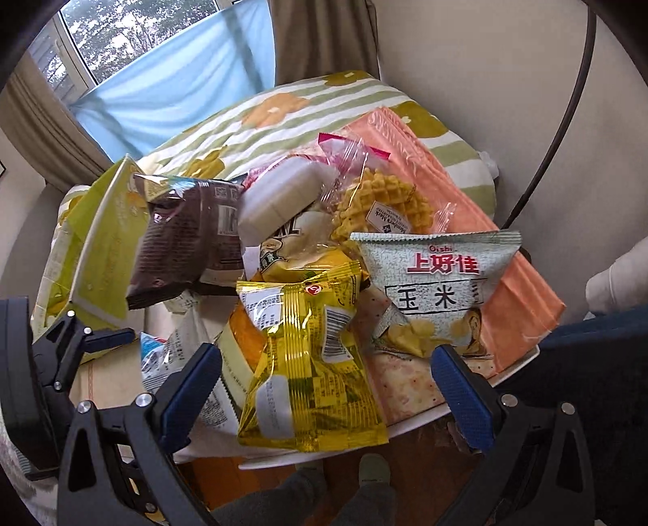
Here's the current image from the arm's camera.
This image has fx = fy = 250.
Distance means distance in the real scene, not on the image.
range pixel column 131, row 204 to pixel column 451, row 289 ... 406 mm
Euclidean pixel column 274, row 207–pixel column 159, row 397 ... 156 mm
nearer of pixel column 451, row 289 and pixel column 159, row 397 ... pixel column 159, row 397
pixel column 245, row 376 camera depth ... 154 mm
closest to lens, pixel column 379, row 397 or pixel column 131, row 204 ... pixel column 379, row 397
